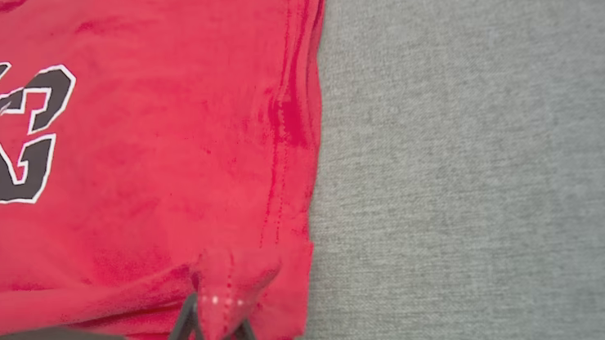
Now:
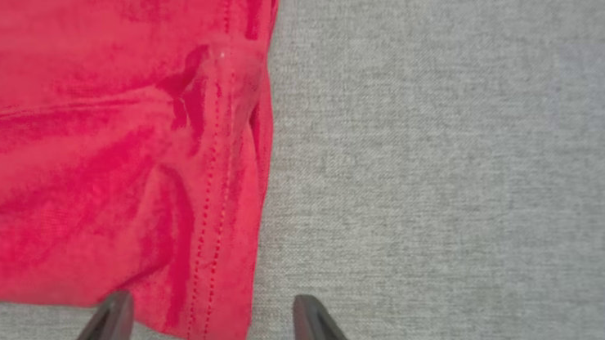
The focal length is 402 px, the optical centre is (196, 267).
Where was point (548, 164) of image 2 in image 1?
[589, 84]
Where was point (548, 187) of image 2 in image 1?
[592, 102]
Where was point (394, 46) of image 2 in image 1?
[425, 24]
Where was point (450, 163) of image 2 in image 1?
[489, 98]
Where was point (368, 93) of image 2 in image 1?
[405, 60]
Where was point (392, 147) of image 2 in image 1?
[431, 94]
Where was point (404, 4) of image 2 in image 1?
out of view
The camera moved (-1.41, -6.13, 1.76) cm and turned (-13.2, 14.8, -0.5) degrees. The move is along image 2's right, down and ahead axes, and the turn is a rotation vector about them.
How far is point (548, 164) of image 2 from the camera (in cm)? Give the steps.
Same point in image 1: (589, 84)
Lens distortion: too large to triangulate
Estimated depth ≈ 12.7 cm
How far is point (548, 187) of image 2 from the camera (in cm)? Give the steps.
Same point in image 1: (592, 102)
Lens distortion: too large to triangulate
Estimated depth ≈ 12.6 cm
